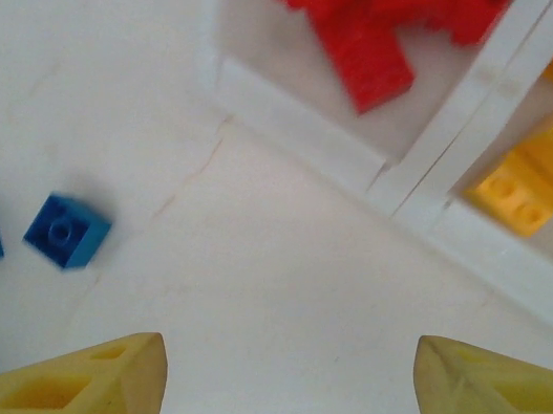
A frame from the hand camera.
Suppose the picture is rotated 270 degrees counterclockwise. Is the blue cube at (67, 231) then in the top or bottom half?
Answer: Top
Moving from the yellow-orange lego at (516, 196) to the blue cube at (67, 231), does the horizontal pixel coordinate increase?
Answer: No
